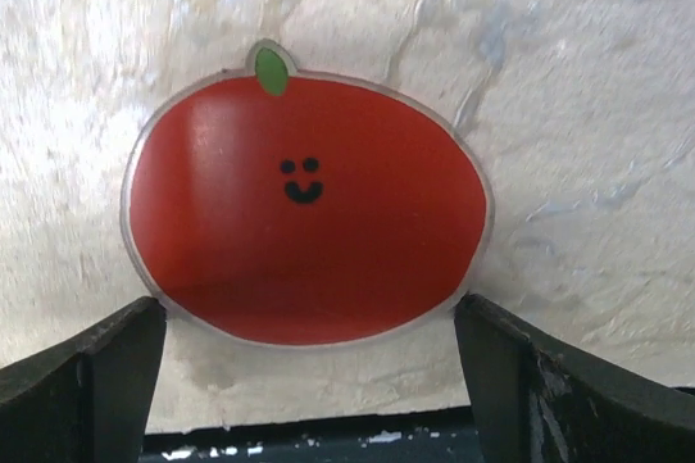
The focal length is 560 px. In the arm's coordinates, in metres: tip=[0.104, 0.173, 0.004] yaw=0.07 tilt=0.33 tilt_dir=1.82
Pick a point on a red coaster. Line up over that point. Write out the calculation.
Red coaster: pixel (305, 216)
Spot straight below the gripper: (309, 305)
Error right in the image ~ 0.000 m
Error up in the image ~ 0.028 m
Image right, in the arm's axes = (cos(yaw), sin(yaw)) = (cos(0.07), sin(0.07)) = (0.998, 0.070)
Image up, in the arm's axes = (-sin(yaw), cos(yaw)) = (-0.070, 0.998)
Move = error right * image right + error up * image up = 0.000 * (0.998, 0.070) + 0.028 * (-0.070, 0.998) = (-0.002, 0.028) m
Goal = tip + move = (0.104, 0.173) + (-0.002, 0.028) = (0.102, 0.201) m
Distance to move = sqrt((-0.002)**2 + 0.028**2) = 0.028 m
Lined up to begin with (within 0.02 m)? 0.028 >= 0.02, so no
